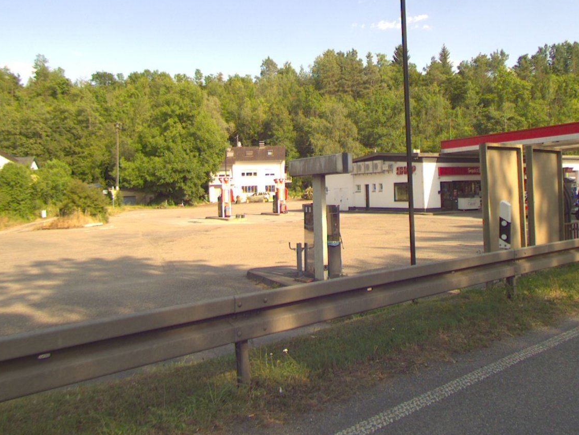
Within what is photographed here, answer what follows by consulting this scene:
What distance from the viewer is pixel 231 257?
1518cm

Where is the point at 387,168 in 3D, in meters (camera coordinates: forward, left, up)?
(41.40, -8.00, 3.82)

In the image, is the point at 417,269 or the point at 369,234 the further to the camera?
the point at 369,234

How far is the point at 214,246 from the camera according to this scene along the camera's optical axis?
18376 mm

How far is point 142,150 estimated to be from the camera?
7095 cm

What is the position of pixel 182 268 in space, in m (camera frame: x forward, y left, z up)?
(13.15, 2.72, -1.24)

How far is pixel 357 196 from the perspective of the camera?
4550 centimetres

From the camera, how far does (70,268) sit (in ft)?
44.6

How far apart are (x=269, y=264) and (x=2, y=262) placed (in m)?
8.14

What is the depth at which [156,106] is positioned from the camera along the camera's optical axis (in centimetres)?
7211

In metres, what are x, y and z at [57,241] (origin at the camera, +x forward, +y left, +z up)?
(21.22, 9.62, -0.96)

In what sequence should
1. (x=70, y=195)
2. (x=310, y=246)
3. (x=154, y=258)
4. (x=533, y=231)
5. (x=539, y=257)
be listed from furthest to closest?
1. (x=70, y=195)
2. (x=154, y=258)
3. (x=310, y=246)
4. (x=533, y=231)
5. (x=539, y=257)

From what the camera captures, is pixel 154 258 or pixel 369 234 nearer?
pixel 154 258

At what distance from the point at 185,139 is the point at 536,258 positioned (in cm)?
6859

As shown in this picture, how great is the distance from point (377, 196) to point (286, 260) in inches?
1180

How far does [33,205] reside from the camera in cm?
4680

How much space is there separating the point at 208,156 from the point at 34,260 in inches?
2126

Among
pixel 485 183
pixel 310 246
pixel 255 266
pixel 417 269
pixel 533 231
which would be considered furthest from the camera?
pixel 255 266

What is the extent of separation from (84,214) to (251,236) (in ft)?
65.2

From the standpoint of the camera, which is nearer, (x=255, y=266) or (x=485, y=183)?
(x=485, y=183)

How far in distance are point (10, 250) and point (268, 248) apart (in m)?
9.31

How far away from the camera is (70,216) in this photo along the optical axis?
117 ft

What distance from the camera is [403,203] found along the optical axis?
132 feet
